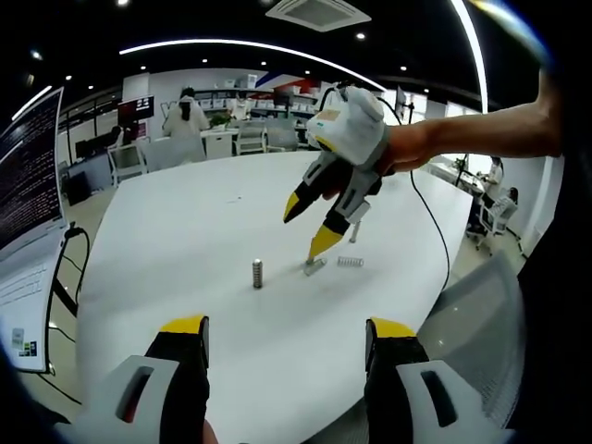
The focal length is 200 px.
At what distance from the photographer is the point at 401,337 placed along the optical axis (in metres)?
0.078

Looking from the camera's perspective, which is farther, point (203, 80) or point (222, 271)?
point (203, 80)

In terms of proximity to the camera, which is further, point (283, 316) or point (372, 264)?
point (372, 264)

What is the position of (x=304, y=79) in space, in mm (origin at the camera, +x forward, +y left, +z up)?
(5039, -438, 4993)

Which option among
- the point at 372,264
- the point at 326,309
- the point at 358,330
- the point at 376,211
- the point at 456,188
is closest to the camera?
the point at 358,330

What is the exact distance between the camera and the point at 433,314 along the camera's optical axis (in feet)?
1.041

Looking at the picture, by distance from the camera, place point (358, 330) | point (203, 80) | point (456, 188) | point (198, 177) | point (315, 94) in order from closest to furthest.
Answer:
point (358, 330), point (198, 177), point (456, 188), point (203, 80), point (315, 94)

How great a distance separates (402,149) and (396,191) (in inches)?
29.35

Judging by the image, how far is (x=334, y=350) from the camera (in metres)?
0.231

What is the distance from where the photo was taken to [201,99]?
4.122 m

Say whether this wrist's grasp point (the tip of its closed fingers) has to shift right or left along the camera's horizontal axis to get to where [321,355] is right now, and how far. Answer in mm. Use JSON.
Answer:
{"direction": "right", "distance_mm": 37}

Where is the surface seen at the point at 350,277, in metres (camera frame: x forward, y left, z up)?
(0.355, -0.112, -0.089)

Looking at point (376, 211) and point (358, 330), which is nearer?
point (358, 330)

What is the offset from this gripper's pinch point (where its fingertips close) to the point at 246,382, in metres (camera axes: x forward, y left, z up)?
(0.067, 0.059, -0.128)

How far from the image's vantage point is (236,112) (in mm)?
3751

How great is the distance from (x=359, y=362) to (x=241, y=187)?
0.642m

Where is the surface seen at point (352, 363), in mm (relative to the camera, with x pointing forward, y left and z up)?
(212, -83, -180)

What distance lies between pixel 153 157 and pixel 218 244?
39.40 inches

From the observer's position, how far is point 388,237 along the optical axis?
48.5cm

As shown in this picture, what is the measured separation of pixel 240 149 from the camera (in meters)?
2.851

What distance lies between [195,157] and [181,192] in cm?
75.7

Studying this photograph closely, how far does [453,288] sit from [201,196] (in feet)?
2.483

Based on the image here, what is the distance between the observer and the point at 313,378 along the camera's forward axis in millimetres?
194

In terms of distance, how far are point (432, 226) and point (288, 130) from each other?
7.510 feet

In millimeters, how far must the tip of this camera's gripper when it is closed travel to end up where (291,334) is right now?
161

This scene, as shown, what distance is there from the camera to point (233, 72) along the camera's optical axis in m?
4.179

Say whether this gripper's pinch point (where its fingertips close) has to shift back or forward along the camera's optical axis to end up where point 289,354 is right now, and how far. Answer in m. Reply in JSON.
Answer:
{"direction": "forward", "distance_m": 0.108}
